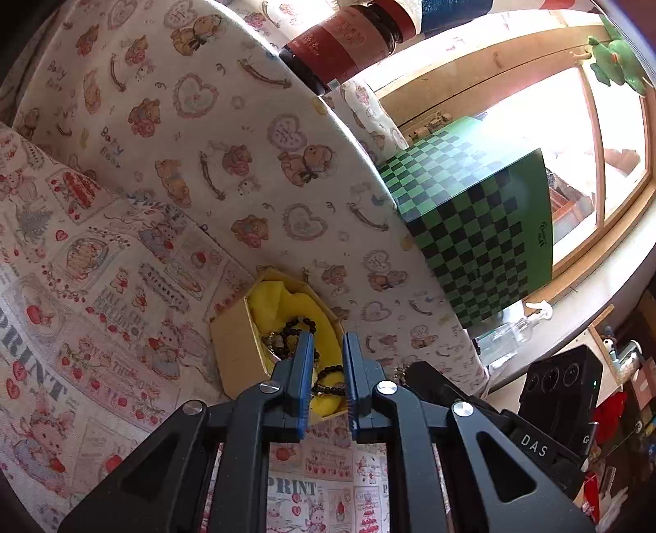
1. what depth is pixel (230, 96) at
~12.8 centimeters
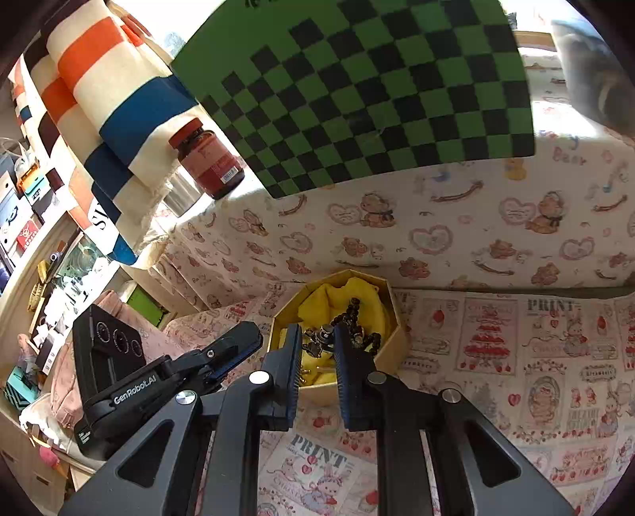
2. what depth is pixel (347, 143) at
~11.7 centimeters
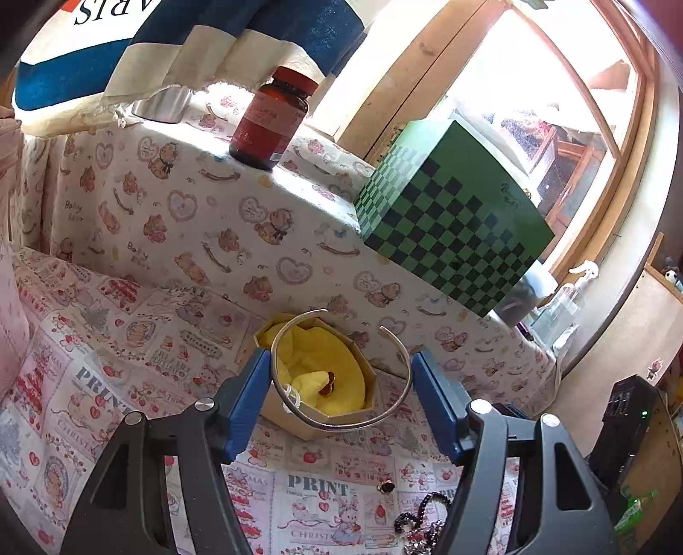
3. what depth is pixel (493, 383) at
~39.1 centimeters
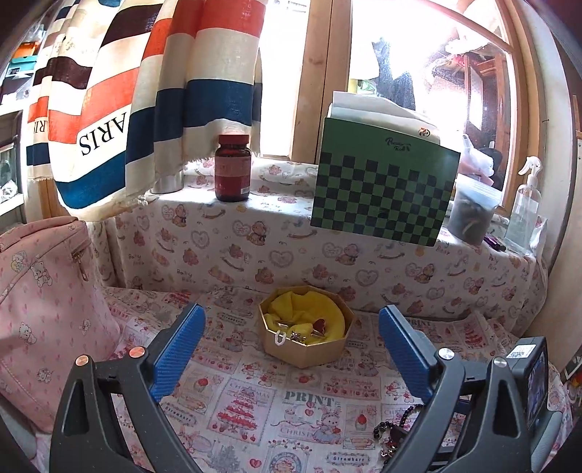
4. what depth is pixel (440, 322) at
~32.3 centimeters
